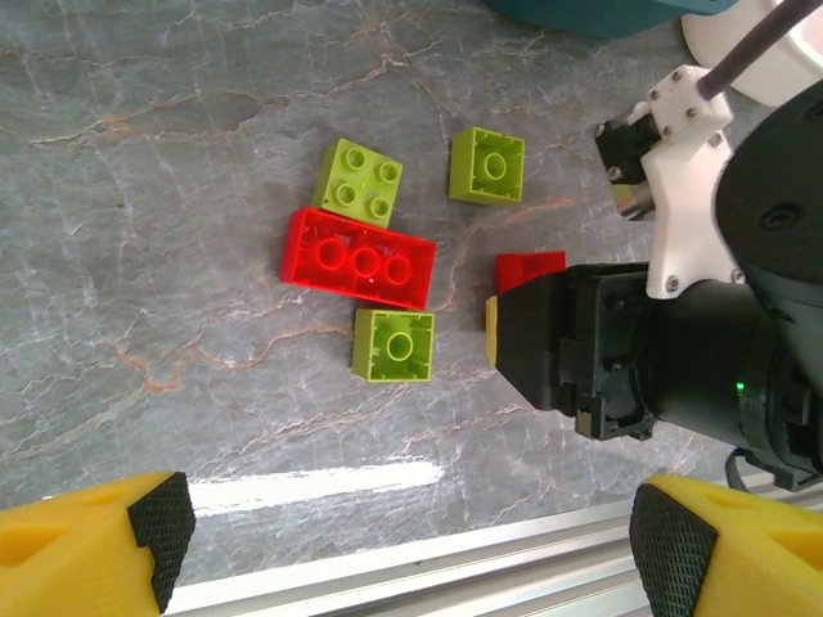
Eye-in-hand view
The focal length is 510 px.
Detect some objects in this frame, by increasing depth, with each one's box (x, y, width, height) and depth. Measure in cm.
1. red toy block: [280, 208, 157, 103], 21.2 cm
2. green toy block: [312, 139, 90, 89], 21.7 cm
3. green toy block: [352, 308, 83, 74], 23.5 cm
4. green toy block: [449, 127, 76, 79], 25.6 cm
5. white bowl: [682, 0, 141, 107], 30.9 cm

